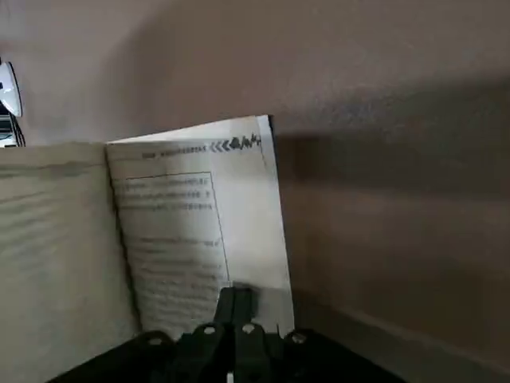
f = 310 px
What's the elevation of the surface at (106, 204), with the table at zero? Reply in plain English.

Its height is 3.5 cm.

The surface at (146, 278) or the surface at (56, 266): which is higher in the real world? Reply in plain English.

It's the surface at (56, 266).

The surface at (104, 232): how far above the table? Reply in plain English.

It's 4.0 cm up.

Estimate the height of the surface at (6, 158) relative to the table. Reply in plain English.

Its height is 8.4 cm.

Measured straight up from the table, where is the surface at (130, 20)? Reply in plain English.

Its height is 0.0 cm.

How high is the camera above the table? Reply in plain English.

The camera is at 9.3 cm.

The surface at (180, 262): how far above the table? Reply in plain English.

It's 1.6 cm up.

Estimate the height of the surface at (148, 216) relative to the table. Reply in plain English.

Its height is 2.1 cm.

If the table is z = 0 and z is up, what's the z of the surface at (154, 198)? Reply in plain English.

Its height is 1.9 cm.

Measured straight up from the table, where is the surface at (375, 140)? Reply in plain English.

It's 0.0 cm up.

